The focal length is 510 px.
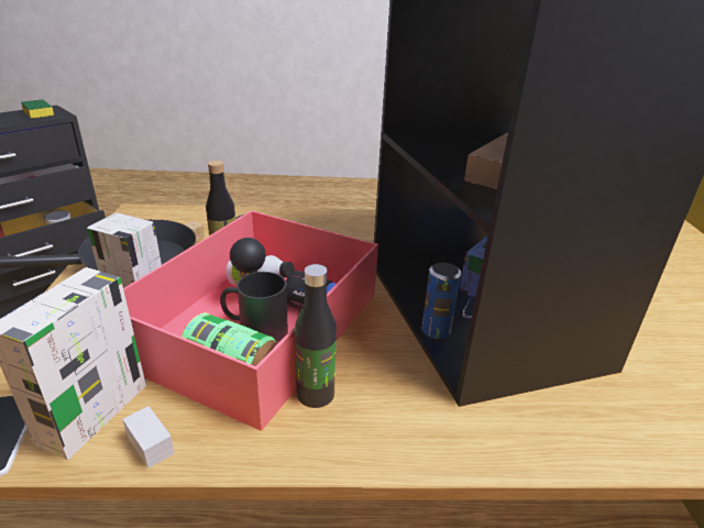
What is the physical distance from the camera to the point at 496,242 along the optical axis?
64.4cm

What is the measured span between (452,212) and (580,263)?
43.3 cm

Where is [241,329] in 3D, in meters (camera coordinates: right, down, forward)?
(-0.174, 0.103, 0.797)

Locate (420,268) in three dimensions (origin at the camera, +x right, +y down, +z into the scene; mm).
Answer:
(152, 11, 1122)

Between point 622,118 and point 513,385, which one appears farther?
point 513,385

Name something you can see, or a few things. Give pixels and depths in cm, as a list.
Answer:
- ball (248, 255): 90.9 cm
- block (149, 437): 67.8 cm
- can (440, 299): 86.7 cm
- mug (261, 308): 85.2 cm

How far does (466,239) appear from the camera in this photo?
1.164m

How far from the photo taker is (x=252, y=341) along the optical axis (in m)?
0.771

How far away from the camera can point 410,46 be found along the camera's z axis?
0.904 metres

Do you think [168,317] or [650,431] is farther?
[168,317]

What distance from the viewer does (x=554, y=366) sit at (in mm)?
812

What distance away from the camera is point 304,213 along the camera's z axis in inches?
53.81

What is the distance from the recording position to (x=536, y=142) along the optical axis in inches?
23.02

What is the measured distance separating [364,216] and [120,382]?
0.785m

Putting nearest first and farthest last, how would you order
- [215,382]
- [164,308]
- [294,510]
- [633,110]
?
[633,110]
[215,382]
[164,308]
[294,510]

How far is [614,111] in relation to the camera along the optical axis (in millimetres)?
594

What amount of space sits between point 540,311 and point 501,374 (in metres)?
0.120

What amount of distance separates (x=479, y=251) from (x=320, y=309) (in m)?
0.434
